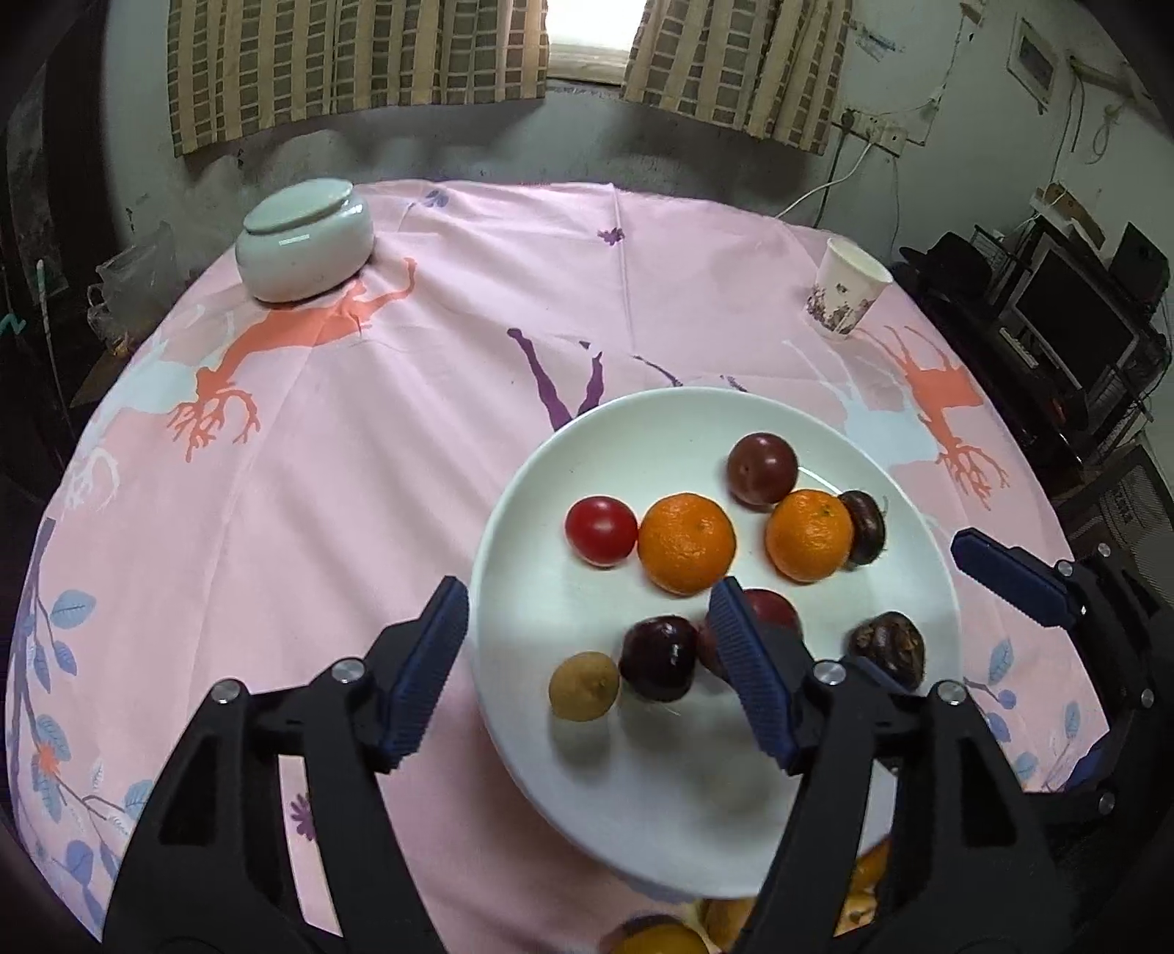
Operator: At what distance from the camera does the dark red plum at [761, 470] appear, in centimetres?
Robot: It's roughly 21.8 centimetres from the lens.
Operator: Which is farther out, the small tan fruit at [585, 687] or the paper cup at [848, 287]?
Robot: My answer is the paper cup.
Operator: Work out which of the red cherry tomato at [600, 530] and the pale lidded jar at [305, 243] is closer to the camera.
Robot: The red cherry tomato is closer.
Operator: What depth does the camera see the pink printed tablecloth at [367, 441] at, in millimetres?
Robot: The camera is 239 millimetres from the pink printed tablecloth at [367, 441].
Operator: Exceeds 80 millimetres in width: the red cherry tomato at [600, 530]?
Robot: no
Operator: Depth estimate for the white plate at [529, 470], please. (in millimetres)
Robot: 201 millimetres or so.
